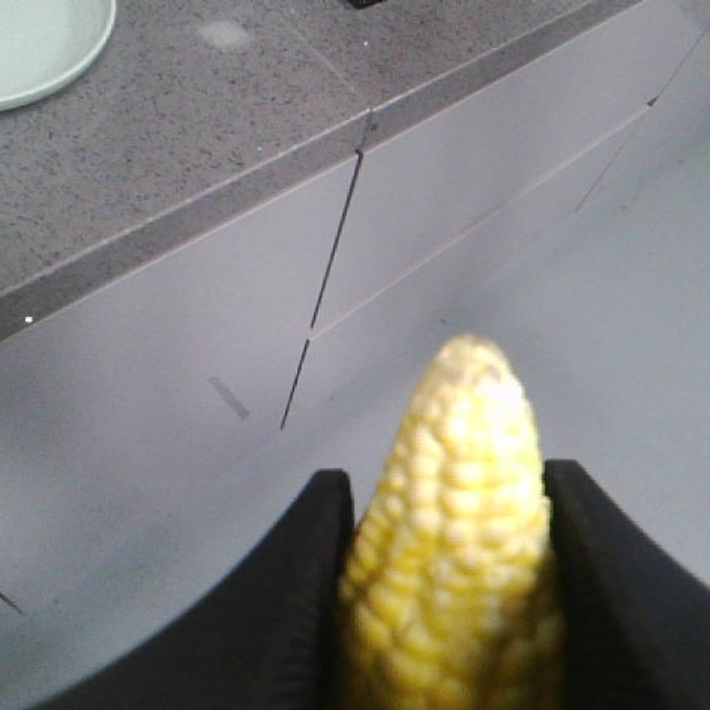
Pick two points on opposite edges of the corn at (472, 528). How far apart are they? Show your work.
Physical size ≈ 2.4 cm
Endpoints: (358, 528), (548, 528)
Size in the image = 548 − 358 = 190 px
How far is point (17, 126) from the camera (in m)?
0.452
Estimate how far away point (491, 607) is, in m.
0.077
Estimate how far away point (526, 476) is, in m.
0.094
